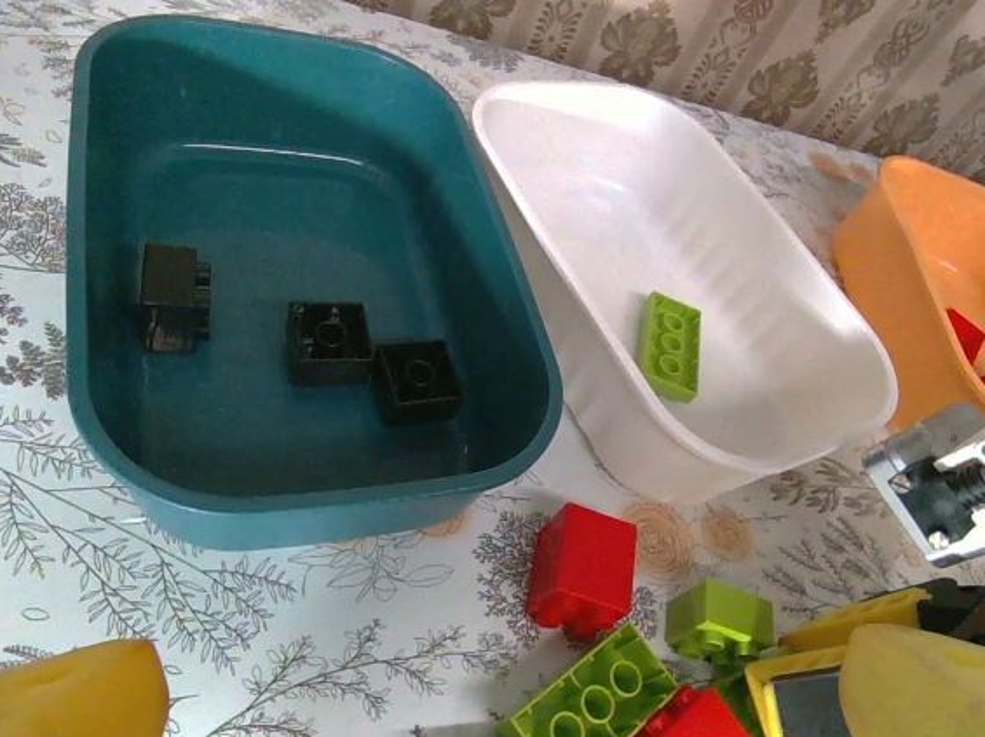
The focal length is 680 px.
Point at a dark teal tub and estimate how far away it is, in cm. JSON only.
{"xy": [311, 161], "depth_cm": 36.3}
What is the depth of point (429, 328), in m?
0.331
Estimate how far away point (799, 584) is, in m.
0.331
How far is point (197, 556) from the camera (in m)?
0.246
